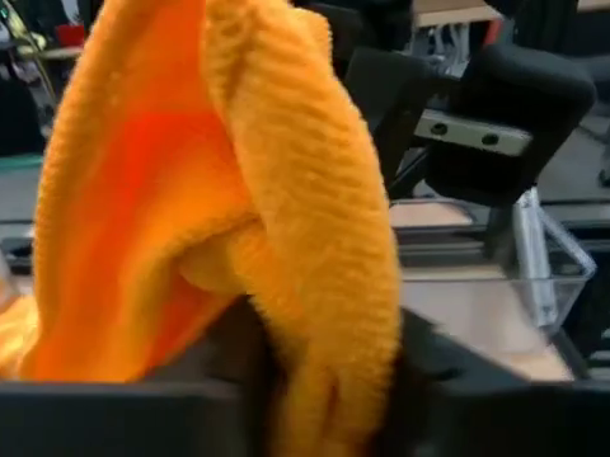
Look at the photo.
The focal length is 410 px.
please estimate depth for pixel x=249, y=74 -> 7.0 cm
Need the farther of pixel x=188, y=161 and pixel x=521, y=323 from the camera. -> Pixel x=521, y=323
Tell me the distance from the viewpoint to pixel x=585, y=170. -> 280.4 cm
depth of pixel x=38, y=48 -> 388.0 cm
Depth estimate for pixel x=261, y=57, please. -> 6.9 cm
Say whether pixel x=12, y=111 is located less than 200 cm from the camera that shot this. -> No
